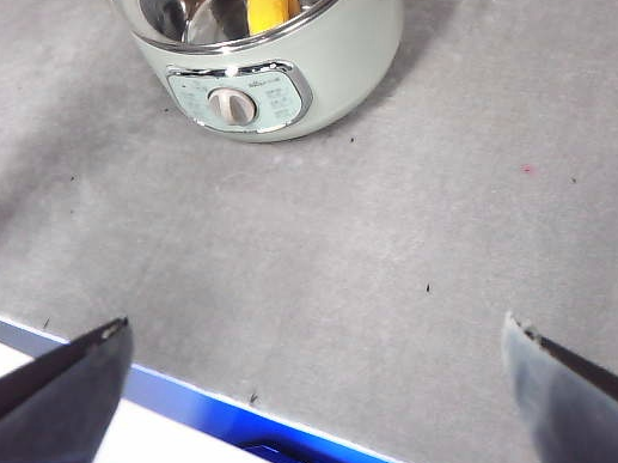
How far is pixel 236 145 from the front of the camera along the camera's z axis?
0.54m

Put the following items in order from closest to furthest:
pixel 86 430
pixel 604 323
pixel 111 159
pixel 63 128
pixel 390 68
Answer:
pixel 86 430 → pixel 604 323 → pixel 390 68 → pixel 111 159 → pixel 63 128

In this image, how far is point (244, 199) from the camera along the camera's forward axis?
508mm

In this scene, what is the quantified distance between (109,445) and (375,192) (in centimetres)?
30.1

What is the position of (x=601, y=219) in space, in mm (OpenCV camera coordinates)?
(227, -9, 411)

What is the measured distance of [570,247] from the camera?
408 millimetres

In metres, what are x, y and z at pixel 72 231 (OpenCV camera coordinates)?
(-0.233, 0.000, 0.542)

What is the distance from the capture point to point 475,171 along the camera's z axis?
0.46 metres

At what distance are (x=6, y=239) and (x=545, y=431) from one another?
570 mm

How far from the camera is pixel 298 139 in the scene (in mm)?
522

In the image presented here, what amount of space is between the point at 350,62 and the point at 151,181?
0.766ft

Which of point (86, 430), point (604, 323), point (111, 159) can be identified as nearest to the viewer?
point (86, 430)

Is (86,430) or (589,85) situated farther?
(589,85)

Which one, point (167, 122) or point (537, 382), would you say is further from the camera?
point (167, 122)

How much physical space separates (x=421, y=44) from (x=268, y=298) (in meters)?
0.29

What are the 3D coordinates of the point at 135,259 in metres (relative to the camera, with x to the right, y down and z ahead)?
(-0.161, 0.026, 0.509)

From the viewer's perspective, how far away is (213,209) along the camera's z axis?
51.1 cm

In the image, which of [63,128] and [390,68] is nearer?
[390,68]

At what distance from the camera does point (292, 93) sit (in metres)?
0.44

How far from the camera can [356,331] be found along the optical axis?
424 mm

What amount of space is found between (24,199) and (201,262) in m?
0.23

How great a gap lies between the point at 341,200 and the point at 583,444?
0.39 m

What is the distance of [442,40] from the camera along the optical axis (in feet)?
1.74
